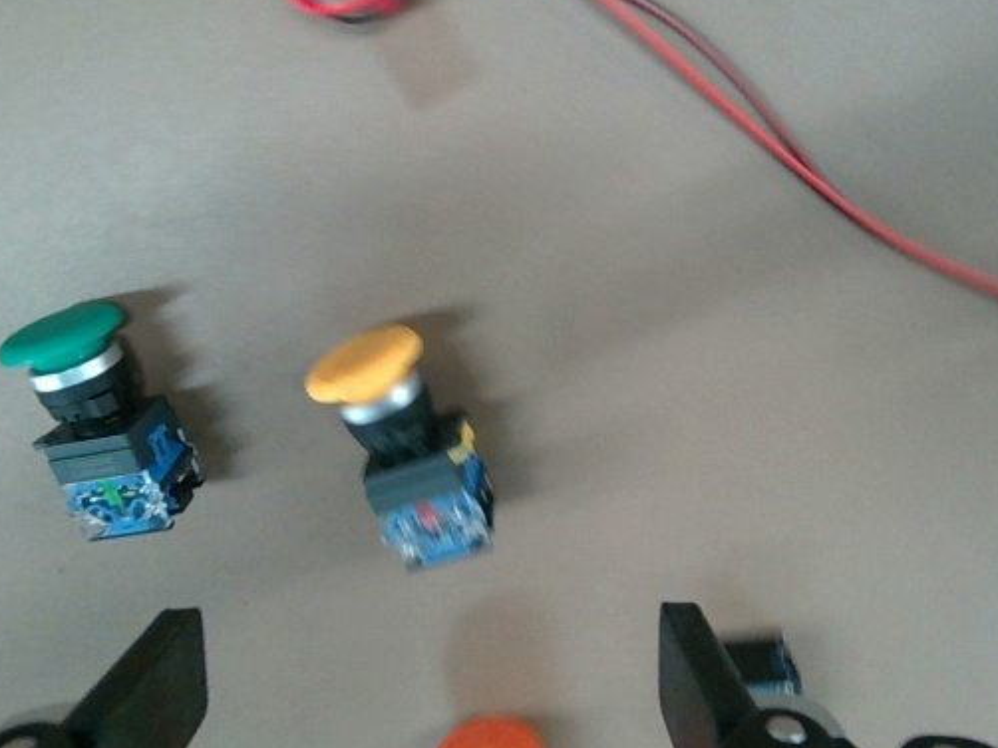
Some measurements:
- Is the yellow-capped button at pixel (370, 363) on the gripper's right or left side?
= left
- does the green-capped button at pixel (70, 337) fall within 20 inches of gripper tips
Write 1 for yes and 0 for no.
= 1
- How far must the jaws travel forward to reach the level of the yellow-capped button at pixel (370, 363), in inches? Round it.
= 3
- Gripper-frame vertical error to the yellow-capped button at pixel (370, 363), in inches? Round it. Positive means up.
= 2
